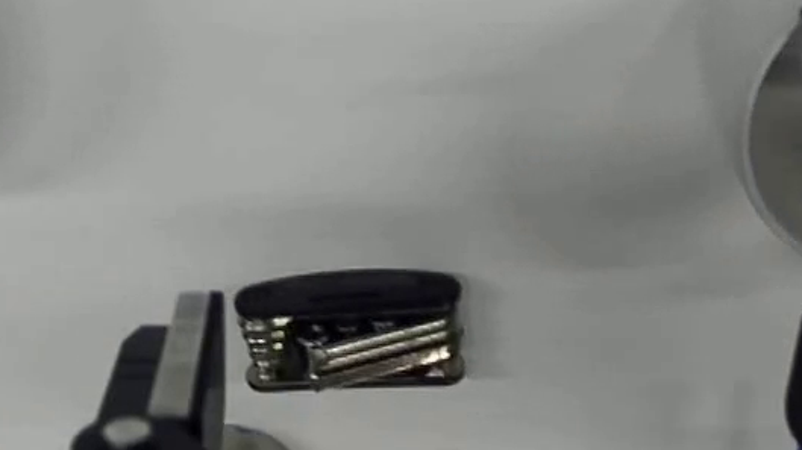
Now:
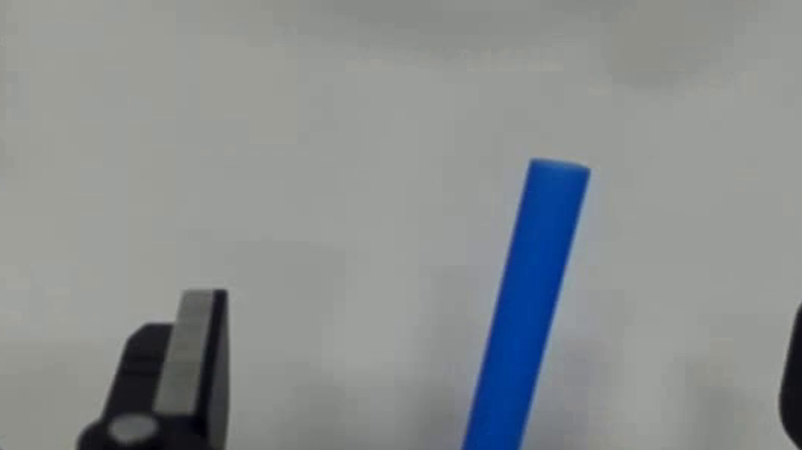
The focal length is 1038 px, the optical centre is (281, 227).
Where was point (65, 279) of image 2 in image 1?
[546, 415]
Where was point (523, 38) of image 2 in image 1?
[769, 286]
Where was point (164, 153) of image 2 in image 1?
[591, 358]
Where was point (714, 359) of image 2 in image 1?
out of view
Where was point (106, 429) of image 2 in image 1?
on the gripper
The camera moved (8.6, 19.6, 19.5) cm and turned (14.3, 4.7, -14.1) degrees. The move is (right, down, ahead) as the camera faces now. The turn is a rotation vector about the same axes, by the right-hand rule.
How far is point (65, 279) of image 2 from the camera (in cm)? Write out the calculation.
Same point in image 1: (546, 415)
Lens distortion: small
Corrected for the turn = (546, 415) rotated by (-14.3, -4.7, 14.1) degrees = (386, 748)
Parallax in y = 748 − 279 = 469 px
Pixels from centre = 748 − 227 = 521 px
Depth = (focal length × move down − pixels from centre × move ahead) ÷ parallax = (1038 × 19.6 − 521 × 19.5) ÷ 469 = (20344.8 − 10159.5) ÷ 469 = 10185.3 ÷ 469 = 21.7 cm
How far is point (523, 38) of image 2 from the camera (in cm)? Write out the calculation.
Same point in image 1: (769, 286)
Lens distortion: small
Corrected for the turn = (769, 286) rotated by (-14.3, -4.7, 14.1) degrees = (633, 659)
Parallax in y = 659 − 38 = 621 px
Pixels from centre = 659 − 227 = 432 px
Depth = (focal length × move down − pixels from centre × move ahead) ÷ parallax = (1038 × 19.6 − 432 × 19.5) ÷ 621 = (20344.8 − 8424) ÷ 621 = 11920.8 ÷ 621 = 19.2 cm
